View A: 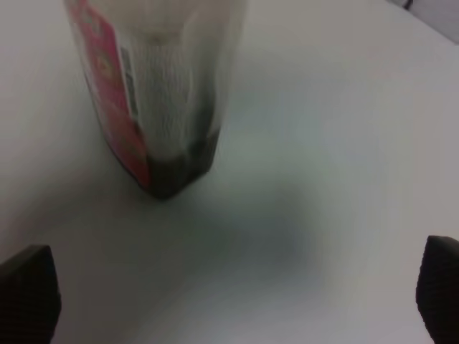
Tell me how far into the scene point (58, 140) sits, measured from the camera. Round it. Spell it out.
Nineteen centimetres.

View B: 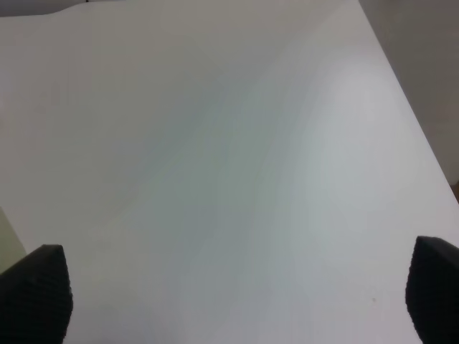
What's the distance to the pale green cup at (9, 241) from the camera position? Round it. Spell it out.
Thirty-four centimetres.

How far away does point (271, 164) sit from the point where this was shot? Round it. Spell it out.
Forty-one centimetres.

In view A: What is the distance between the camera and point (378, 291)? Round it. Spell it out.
Eighteen centimetres.

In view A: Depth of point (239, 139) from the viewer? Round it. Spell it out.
Twenty centimetres.

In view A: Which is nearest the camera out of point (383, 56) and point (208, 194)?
Point (208, 194).

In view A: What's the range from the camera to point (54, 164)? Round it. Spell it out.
Eighteen centimetres.

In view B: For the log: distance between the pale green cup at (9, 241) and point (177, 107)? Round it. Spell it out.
Twenty centimetres.

